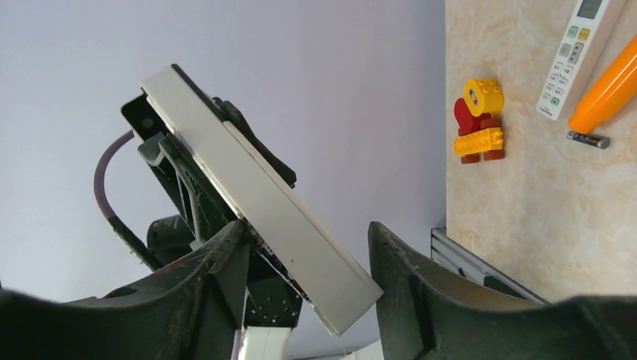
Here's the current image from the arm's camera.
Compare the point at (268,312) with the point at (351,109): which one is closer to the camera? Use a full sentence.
Looking at the point at (268,312) and the point at (351,109), what sits nearer the lens is the point at (268,312).

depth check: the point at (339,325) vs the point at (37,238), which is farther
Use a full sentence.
Looking at the point at (339,325) and the point at (37,238), the one further back is the point at (37,238).

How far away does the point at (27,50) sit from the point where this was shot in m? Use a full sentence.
The camera sees the point at (27,50) at a depth of 0.589 metres.

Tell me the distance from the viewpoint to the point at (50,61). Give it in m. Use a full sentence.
The camera is separated from the point at (50,61) by 0.597 metres.

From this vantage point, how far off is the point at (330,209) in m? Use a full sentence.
The camera sees the point at (330,209) at a depth of 0.714 metres.

